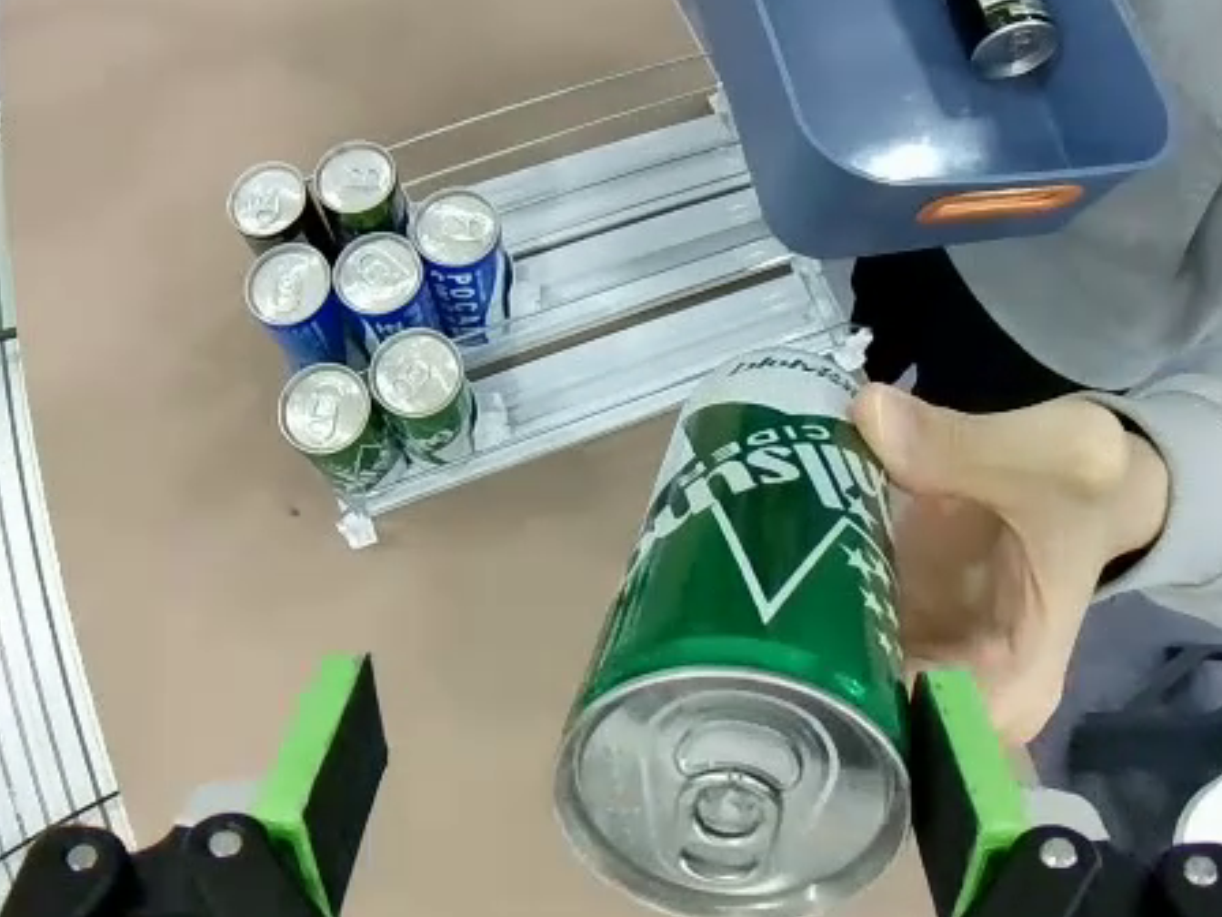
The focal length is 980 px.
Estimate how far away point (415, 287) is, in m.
0.541
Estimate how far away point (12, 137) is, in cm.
71.9
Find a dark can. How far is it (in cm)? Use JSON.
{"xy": [994, 4], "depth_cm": 45.0}
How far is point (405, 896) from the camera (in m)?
0.571
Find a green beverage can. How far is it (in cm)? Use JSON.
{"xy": [424, 394], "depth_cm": 52.3}
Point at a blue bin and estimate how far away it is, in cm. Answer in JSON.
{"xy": [879, 143], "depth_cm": 47.8}
